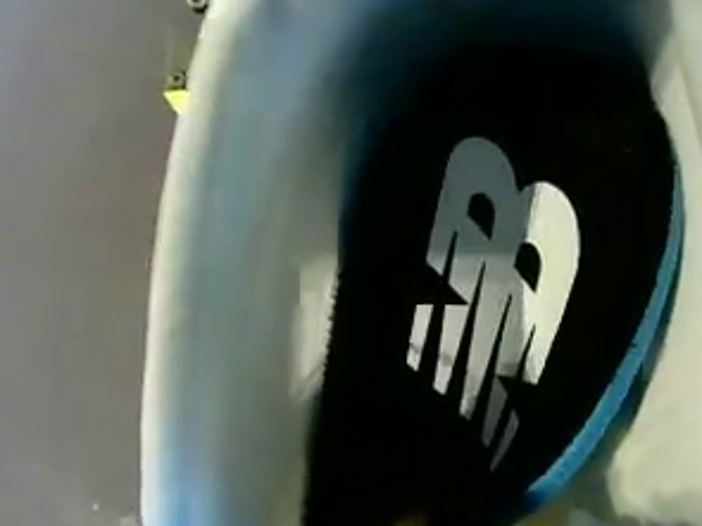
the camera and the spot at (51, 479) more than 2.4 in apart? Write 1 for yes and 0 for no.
1
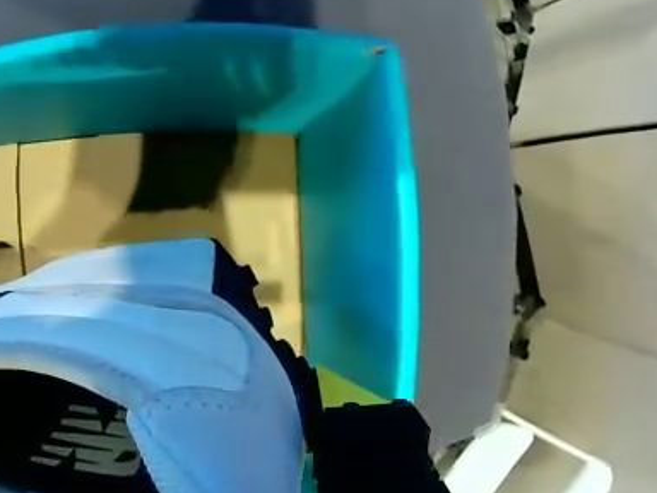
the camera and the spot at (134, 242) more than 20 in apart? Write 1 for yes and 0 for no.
0
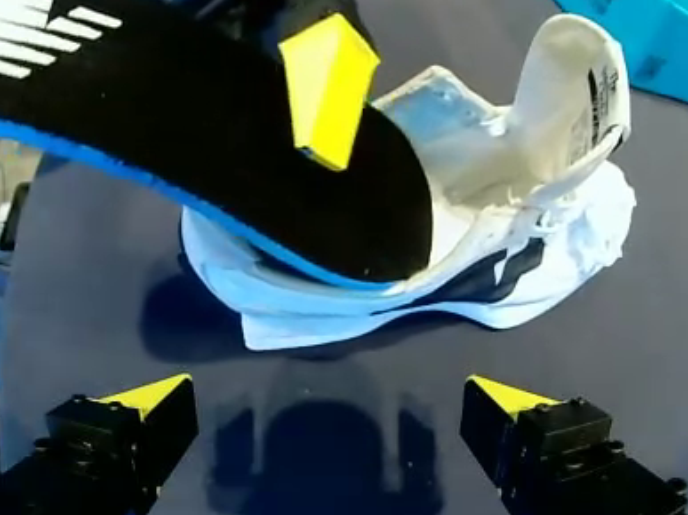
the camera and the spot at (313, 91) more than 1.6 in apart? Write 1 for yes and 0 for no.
1
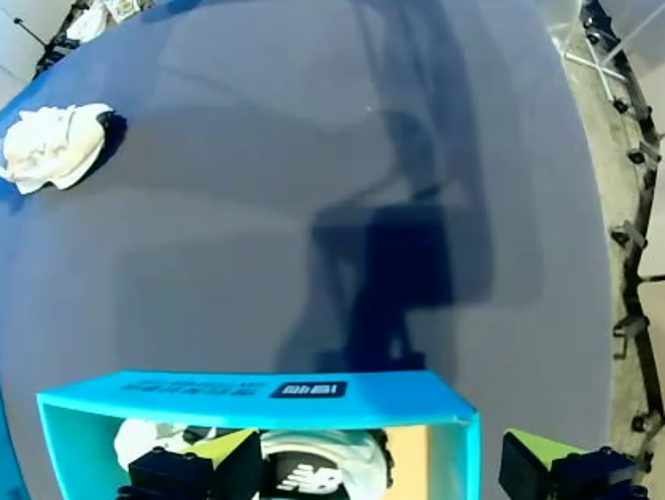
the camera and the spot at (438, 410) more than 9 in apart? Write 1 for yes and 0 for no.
0
